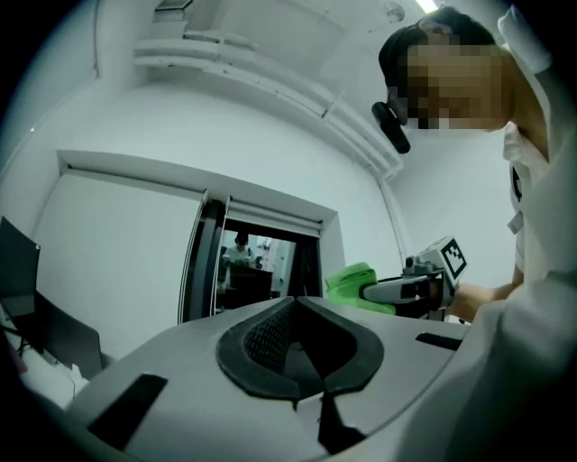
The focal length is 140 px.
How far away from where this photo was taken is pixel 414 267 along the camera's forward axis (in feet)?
0.621

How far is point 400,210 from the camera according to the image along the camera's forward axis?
1681 mm

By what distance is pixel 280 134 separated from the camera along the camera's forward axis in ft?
3.411

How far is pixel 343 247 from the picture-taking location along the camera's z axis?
33.57 inches

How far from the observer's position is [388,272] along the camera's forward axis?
105.6 centimetres

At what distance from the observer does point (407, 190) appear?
5.349 feet

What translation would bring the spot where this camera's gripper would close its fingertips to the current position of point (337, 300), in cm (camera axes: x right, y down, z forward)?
(5.3, 4.4, 5.9)

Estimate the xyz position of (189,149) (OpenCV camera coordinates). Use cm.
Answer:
(-55.7, -43.6, 57.2)

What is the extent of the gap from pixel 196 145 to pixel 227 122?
14.80 inches

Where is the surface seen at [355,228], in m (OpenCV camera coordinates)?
(0.491, -0.007, 1.006)

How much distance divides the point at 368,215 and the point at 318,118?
3.632 ft

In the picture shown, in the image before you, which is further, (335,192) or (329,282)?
(335,192)

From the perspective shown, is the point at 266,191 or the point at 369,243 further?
the point at 369,243

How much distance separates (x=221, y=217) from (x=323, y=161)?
3.308 ft

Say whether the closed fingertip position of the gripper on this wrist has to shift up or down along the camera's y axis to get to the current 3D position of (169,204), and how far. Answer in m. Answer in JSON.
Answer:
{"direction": "up", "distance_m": 0.188}

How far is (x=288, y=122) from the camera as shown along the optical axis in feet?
4.031

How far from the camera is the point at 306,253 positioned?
1.111 m

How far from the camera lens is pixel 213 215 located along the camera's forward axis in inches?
29.76

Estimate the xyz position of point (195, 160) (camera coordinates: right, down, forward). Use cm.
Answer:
(-50.0, -35.7, 56.9)

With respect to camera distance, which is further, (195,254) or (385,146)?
(385,146)

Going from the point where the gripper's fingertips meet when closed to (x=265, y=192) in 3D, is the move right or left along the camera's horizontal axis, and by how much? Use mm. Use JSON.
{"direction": "left", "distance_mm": 164}

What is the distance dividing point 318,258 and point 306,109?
4.599 feet

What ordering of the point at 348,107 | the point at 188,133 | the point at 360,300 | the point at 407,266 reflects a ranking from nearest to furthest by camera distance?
the point at 360,300 < the point at 407,266 < the point at 188,133 < the point at 348,107

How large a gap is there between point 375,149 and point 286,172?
4.658 ft

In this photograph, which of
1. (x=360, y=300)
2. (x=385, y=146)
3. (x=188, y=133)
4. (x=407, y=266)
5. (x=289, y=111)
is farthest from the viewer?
(x=385, y=146)

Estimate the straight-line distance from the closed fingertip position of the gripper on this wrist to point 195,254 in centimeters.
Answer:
74.6

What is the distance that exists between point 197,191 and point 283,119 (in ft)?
3.810
